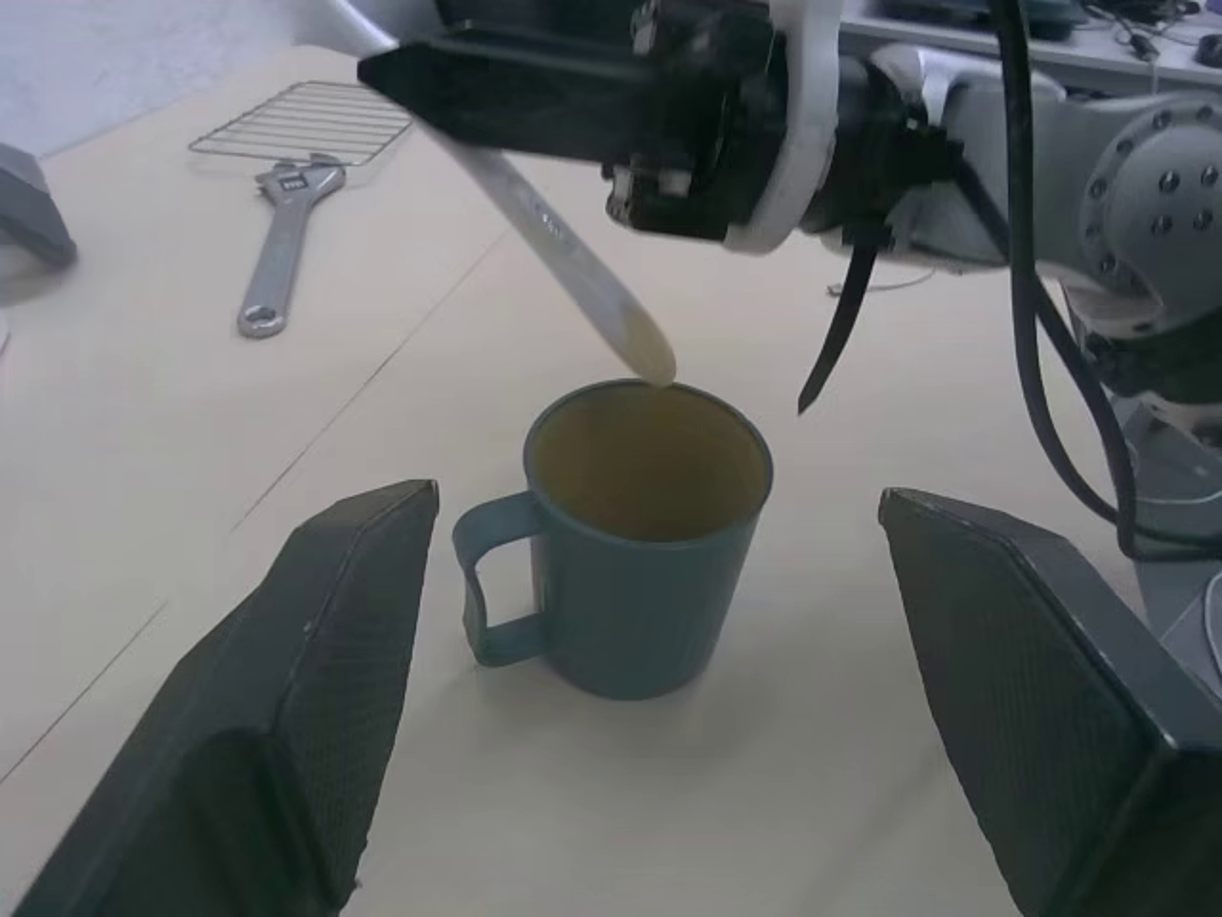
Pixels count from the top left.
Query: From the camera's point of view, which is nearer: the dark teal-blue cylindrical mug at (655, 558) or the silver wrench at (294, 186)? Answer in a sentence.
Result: Of the two, the dark teal-blue cylindrical mug at (655, 558) and the silver wrench at (294, 186), the one nearest the camera is the dark teal-blue cylindrical mug.
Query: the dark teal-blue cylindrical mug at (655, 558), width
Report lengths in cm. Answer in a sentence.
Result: The dark teal-blue cylindrical mug at (655, 558) is approximately 7.9 cm in width.
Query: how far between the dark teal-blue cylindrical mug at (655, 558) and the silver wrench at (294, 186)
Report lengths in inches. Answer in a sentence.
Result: The direct distance between the dark teal-blue cylindrical mug at (655, 558) and the silver wrench at (294, 186) works out to 18.9 in.
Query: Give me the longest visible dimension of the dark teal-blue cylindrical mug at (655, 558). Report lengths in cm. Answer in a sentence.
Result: The longest side of the dark teal-blue cylindrical mug at (655, 558) is approximately 11.1 cm.
